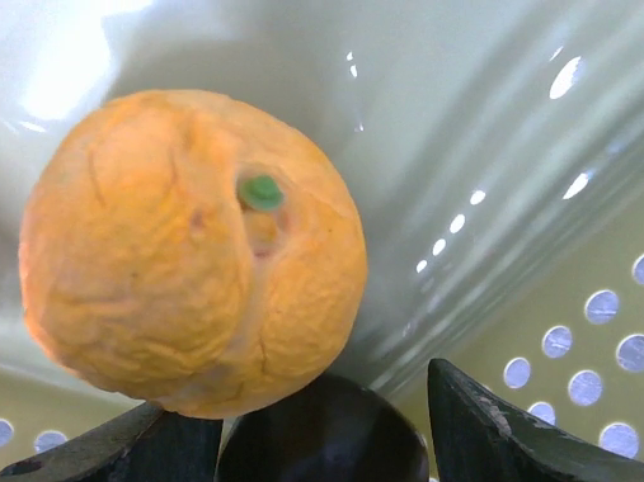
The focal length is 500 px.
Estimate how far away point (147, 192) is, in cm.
7.4
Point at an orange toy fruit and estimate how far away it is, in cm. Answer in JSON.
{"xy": [192, 250], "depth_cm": 7.4}
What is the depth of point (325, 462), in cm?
12.6
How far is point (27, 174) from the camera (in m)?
0.11
